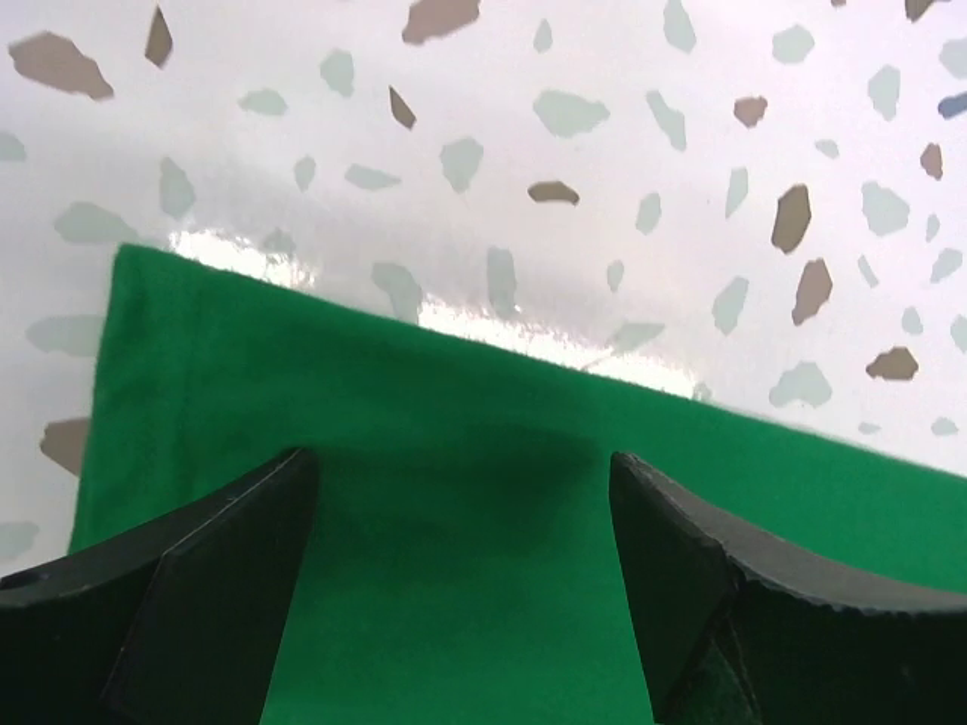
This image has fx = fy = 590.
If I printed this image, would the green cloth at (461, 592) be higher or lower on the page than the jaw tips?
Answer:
Lower.
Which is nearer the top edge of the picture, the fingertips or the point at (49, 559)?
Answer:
The fingertips.
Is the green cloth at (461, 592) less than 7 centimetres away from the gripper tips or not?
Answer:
Yes.
